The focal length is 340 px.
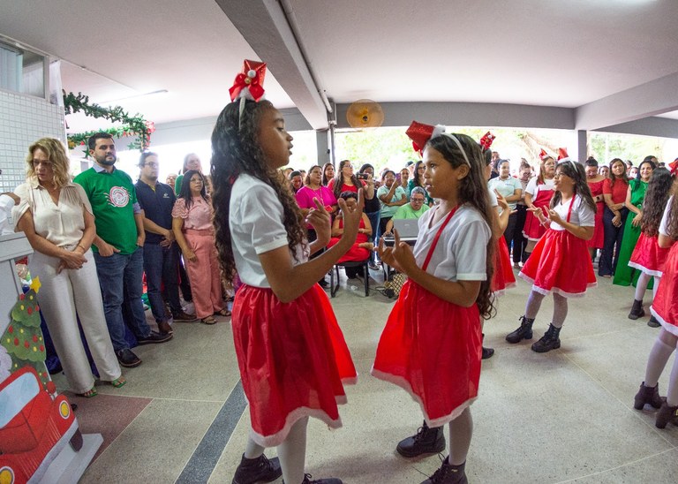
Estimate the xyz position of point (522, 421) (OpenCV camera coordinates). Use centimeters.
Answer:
(100, 98, 185)

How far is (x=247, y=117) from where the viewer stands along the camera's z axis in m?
1.05

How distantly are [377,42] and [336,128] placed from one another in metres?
3.75

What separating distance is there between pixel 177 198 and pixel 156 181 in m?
0.24

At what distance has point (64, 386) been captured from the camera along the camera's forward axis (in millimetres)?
2428

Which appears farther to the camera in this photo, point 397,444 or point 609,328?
point 609,328

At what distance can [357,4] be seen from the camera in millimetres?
4059

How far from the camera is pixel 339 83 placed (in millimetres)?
7043

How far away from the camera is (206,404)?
2.13 meters

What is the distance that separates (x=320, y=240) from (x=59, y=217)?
5.96ft

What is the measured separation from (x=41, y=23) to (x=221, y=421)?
4.87m

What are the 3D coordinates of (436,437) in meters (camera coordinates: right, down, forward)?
(0.47, 0.95, 1.65)

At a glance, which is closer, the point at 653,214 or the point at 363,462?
the point at 363,462

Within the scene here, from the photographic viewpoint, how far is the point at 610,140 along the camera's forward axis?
57.1 ft

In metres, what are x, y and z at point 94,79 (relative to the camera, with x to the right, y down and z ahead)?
(-4.14, -2.74, 5.77)

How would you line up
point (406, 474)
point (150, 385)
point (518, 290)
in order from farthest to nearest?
point (518, 290) → point (150, 385) → point (406, 474)

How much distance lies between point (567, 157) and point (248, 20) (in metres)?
3.07

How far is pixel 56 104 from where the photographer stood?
176 inches

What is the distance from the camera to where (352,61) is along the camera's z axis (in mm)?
5859

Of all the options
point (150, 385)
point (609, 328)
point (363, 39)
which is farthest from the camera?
point (363, 39)

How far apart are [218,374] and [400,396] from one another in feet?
4.30

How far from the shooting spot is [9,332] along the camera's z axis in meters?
1.30

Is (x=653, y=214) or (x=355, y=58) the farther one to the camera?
(x=355, y=58)
